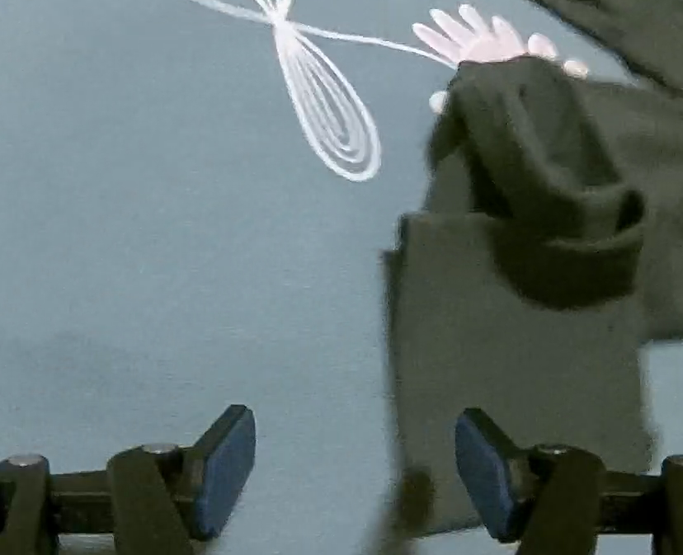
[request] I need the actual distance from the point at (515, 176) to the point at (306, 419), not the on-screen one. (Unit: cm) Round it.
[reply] Approximately 11 cm
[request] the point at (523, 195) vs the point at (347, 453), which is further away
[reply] The point at (523, 195)
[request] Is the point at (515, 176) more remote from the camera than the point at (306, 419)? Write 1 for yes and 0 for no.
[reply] 1
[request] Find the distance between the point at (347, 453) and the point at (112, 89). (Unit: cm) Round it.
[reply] Approximately 14 cm
